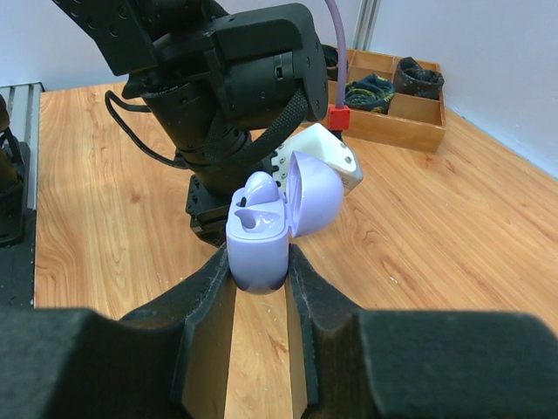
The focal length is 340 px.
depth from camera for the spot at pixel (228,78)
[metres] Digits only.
0.207
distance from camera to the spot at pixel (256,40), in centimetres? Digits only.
19.3
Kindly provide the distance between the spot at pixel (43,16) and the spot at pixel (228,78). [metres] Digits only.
0.569
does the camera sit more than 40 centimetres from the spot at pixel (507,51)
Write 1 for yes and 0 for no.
1
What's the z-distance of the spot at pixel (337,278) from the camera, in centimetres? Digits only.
36.9
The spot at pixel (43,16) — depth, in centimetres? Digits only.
56.9
